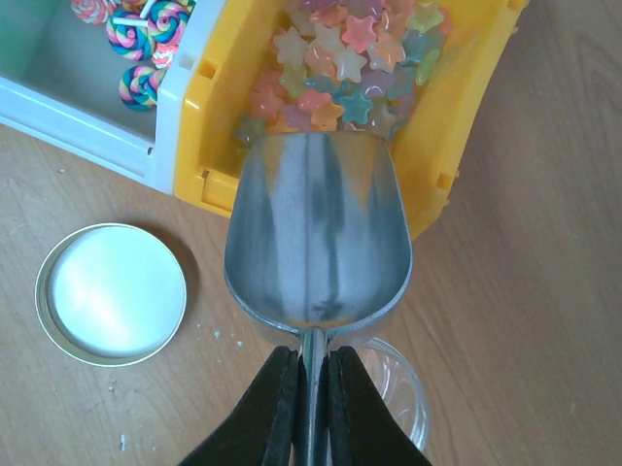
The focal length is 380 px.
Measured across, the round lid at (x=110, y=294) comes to 86 millimeters.
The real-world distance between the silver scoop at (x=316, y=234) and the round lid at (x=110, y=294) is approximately 173 millimeters.
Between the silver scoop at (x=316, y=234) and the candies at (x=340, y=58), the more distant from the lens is the candies.
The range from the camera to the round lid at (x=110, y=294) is 230 millimeters.
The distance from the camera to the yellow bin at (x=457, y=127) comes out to 174 millimeters.
